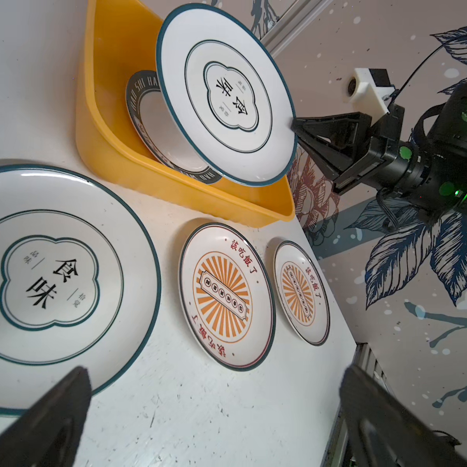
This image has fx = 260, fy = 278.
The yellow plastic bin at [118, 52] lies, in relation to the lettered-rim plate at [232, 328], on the left side of it in the image.
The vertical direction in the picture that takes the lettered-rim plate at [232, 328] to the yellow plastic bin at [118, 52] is up.
